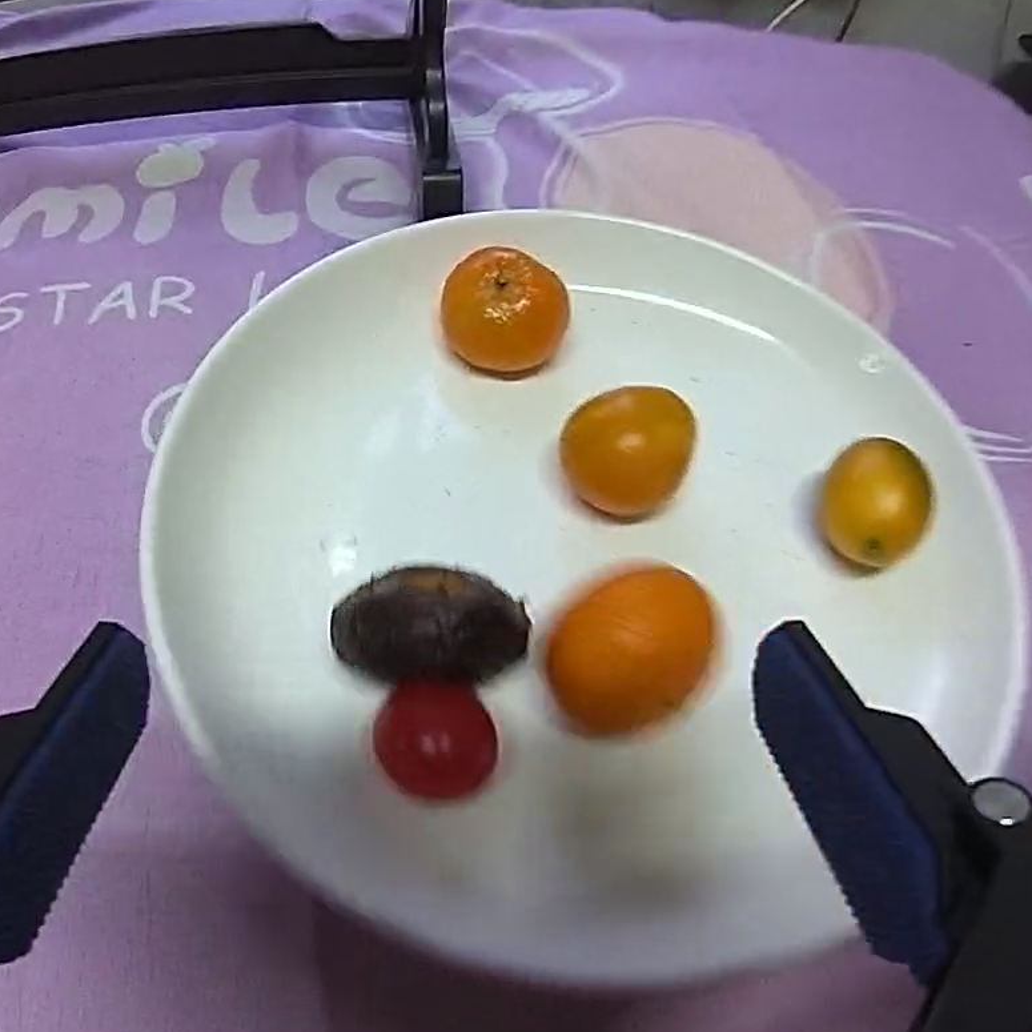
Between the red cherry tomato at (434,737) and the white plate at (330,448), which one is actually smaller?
The red cherry tomato
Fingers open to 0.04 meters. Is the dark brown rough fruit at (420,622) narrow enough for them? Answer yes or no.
Yes
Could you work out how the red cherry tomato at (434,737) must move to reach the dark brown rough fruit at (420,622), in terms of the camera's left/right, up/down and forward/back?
0.003 meters to the left, 0.024 meters up and 0.011 meters forward
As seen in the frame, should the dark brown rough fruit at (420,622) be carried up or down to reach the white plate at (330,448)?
Up
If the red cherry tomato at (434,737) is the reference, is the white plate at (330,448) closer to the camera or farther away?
Farther
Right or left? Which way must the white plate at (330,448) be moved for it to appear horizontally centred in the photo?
Right
